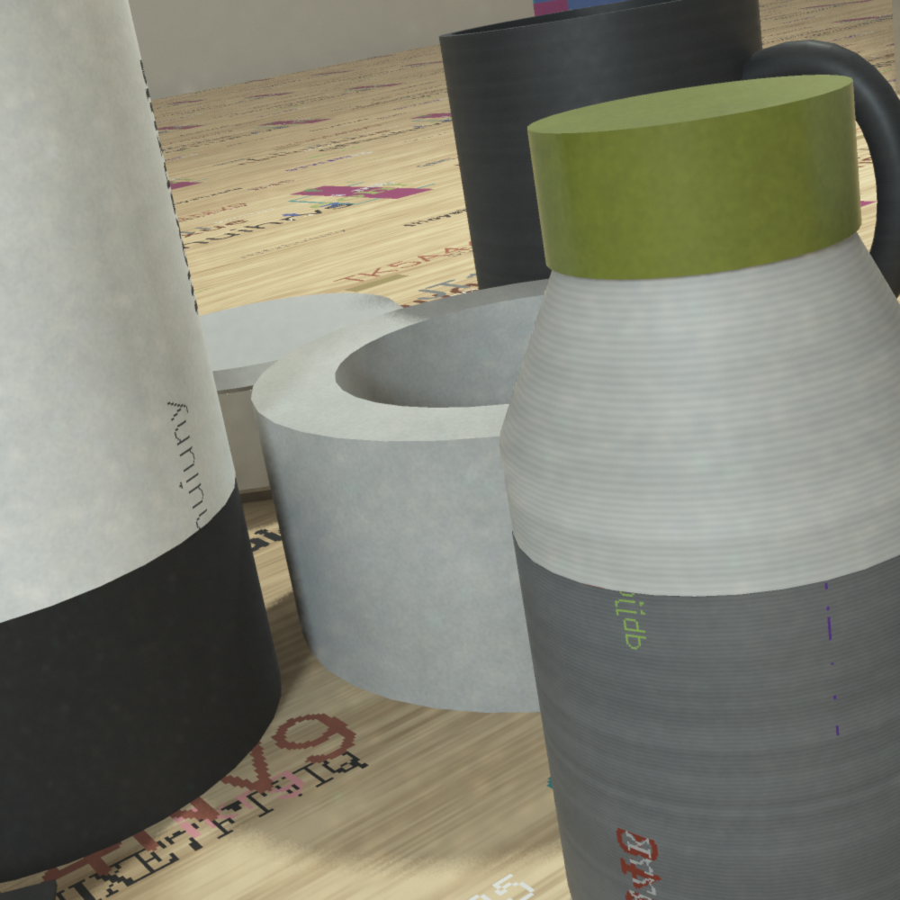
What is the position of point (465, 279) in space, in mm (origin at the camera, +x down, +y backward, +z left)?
(-71, -555, -7)

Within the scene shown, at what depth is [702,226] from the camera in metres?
0.114

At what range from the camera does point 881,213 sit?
0.966 ft

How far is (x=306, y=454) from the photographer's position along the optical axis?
223 mm

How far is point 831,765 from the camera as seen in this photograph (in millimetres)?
123

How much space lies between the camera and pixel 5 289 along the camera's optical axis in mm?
178

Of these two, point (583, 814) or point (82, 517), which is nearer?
point (583, 814)

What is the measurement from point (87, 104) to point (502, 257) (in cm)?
14.4

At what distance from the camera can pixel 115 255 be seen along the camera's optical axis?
7.53 inches

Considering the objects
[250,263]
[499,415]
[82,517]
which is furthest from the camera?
[250,263]

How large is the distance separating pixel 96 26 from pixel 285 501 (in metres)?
0.087

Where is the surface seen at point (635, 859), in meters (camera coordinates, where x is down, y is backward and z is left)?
(0.041, -0.133, -0.018)

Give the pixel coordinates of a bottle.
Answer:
[713, 499]

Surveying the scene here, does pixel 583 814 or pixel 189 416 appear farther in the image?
pixel 189 416

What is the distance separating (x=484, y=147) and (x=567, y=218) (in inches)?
7.63

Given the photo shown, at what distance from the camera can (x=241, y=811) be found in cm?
20.5

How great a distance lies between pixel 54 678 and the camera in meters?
0.192
